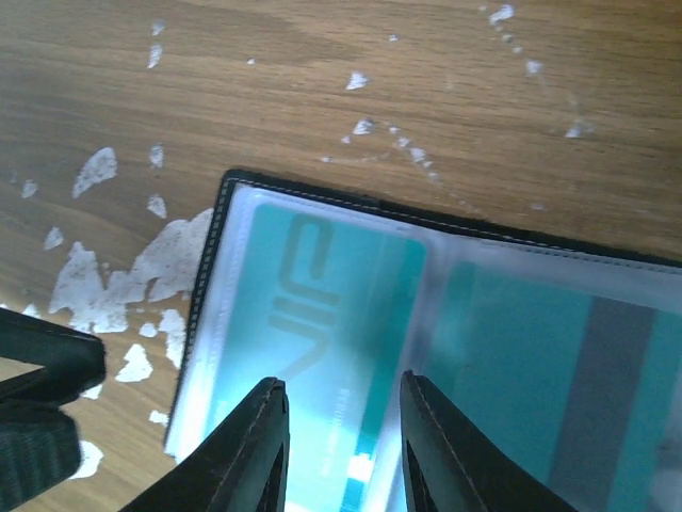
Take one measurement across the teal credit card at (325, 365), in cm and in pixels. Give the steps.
True size ≈ 5.4 cm
Edges: (225, 341), (392, 382)
Size in pixels = √((392 - 225)² + (382 - 341)²) = 172 px
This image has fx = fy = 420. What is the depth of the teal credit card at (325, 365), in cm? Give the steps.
Depth = focal length × true size / size in pixels = 420 × 5.4 / 172 = 13.2 cm
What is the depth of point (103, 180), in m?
0.167
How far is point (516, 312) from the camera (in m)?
0.104
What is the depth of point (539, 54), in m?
0.114
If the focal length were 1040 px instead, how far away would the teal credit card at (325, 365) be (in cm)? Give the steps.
Depth = focal length × true size / size in pixels = 1040 × 5.4 / 172 = 32.7 cm
